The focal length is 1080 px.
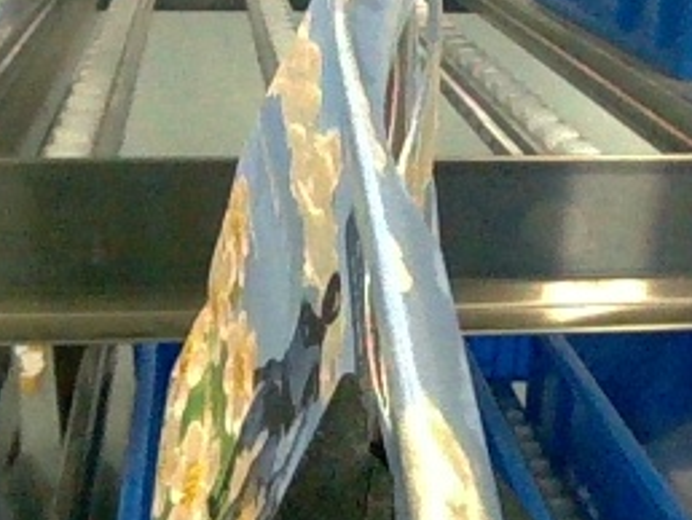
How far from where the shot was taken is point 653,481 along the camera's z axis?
100.7cm

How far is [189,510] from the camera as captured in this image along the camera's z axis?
169mm

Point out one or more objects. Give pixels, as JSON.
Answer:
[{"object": "flower gift bag", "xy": [350, 87]}]

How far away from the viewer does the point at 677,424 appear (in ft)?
4.556

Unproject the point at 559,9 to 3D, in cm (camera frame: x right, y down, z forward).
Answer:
(20.4, -24.1, 102.5)

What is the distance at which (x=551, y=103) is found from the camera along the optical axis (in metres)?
0.847

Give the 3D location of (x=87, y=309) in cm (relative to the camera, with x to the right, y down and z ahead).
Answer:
(-13.3, 2.5, 55.2)

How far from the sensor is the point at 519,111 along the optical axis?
782 mm

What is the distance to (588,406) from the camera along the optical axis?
1.131m

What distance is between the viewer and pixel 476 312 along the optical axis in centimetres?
58.8

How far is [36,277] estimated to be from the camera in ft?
1.785
